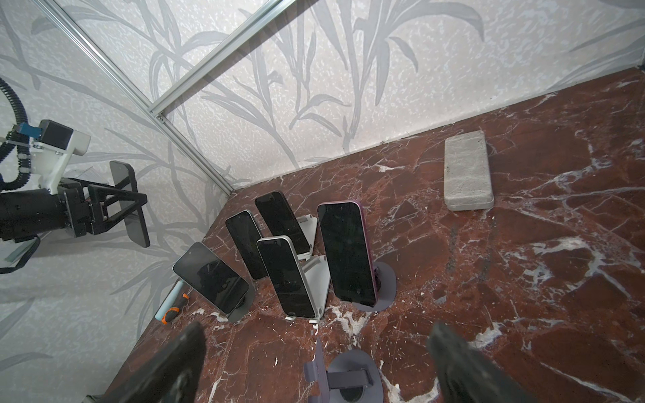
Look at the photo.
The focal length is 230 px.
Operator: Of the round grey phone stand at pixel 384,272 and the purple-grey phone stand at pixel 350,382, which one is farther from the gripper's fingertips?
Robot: round grey phone stand
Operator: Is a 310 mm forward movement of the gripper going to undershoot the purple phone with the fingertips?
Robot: no
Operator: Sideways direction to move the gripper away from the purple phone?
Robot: left
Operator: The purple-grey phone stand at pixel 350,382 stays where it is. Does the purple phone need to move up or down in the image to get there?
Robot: down
